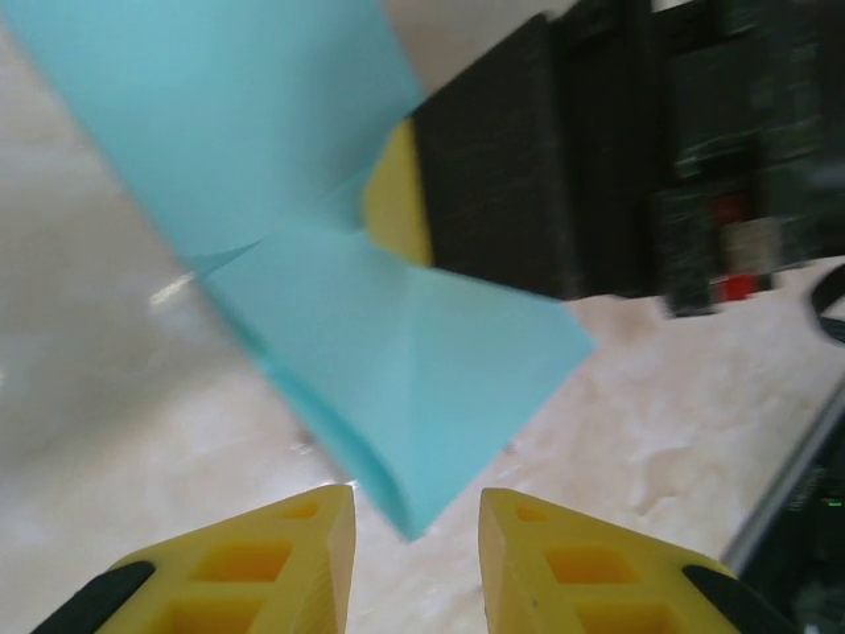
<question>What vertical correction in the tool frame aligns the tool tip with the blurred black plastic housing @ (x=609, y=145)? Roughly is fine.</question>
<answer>Estimate: 6 cm up.</answer>
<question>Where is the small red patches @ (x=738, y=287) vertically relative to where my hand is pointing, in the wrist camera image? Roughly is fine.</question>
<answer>Jog 4 cm up.</answer>
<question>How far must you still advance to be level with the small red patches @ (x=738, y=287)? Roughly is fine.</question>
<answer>2 cm along the approach axis.</answer>
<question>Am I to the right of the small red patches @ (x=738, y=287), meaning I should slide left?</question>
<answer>nope</answer>
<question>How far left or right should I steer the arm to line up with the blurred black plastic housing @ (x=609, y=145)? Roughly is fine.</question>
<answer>Roughly 4 cm to the right for the blurred black plastic housing @ (x=609, y=145).</answer>
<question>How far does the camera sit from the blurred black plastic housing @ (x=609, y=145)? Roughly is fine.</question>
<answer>Roughly 10 cm.</answer>
